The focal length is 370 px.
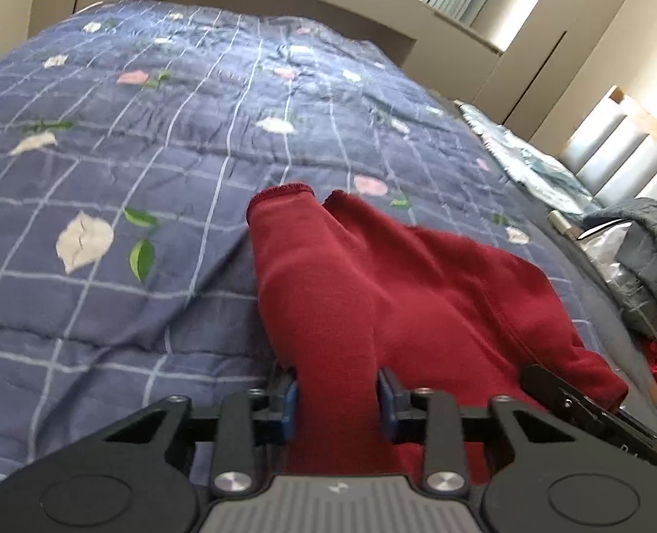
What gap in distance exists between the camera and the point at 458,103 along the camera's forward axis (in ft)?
3.917

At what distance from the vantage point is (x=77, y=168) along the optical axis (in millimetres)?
247

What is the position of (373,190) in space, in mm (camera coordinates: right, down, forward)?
(48, -81, 379)

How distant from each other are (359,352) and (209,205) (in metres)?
0.193

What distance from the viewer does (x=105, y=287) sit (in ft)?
0.626

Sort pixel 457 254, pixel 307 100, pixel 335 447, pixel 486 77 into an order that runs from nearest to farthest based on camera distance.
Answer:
pixel 335 447
pixel 457 254
pixel 307 100
pixel 486 77

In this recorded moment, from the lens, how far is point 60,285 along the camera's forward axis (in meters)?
0.177

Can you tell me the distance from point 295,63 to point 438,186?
44.0 cm

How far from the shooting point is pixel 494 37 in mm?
1629

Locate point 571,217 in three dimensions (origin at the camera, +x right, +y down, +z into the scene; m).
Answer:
(0.697, -0.154, 0.869)

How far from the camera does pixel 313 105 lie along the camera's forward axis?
1.687 feet

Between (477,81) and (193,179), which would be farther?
(477,81)

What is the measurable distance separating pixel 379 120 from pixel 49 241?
517 mm

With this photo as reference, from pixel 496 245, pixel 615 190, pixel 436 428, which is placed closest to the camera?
pixel 436 428

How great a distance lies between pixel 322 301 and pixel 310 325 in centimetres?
1.3

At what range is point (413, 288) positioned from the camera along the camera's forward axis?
0.240 meters

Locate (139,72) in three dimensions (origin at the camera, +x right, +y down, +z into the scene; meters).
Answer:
(-0.270, -0.280, 0.412)

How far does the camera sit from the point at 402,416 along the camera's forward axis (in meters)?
0.098

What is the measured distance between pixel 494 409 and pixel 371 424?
5.6 centimetres

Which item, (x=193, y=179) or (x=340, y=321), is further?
(x=193, y=179)

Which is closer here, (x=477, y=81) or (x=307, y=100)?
(x=307, y=100)

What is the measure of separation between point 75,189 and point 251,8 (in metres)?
1.680

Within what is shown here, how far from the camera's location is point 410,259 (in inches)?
9.97
